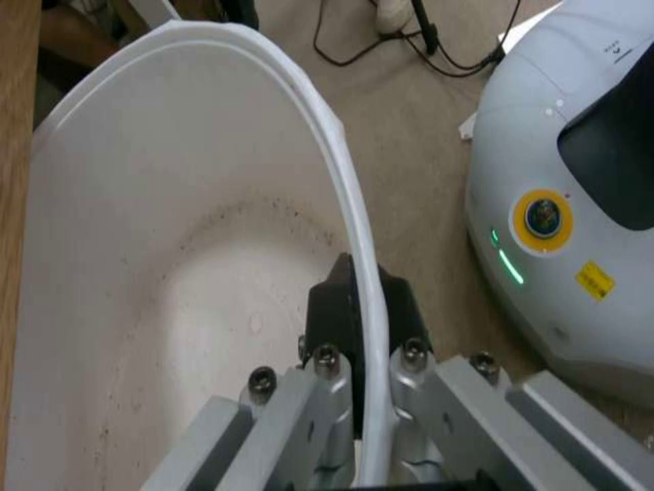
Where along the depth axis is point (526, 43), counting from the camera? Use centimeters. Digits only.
64.9
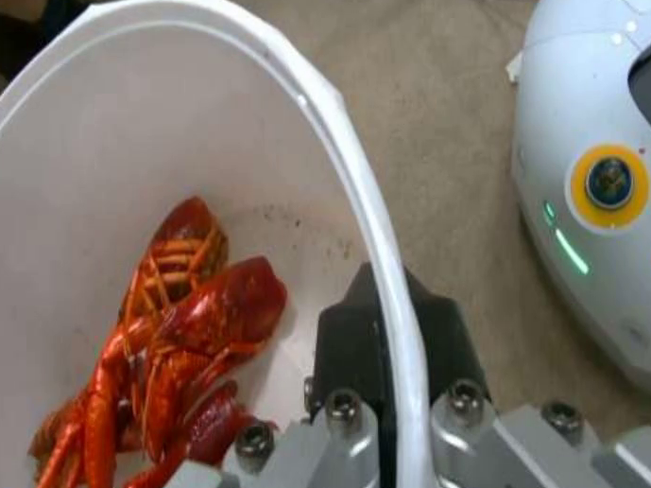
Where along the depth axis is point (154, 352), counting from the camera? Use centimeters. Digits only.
20.4
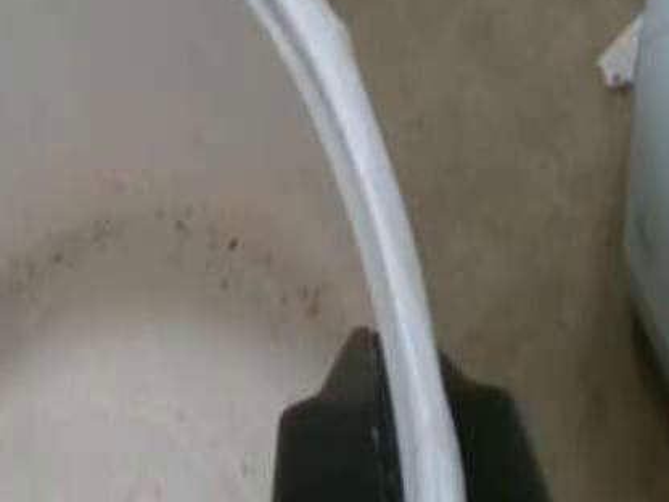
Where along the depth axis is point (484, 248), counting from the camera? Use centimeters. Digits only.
89.4
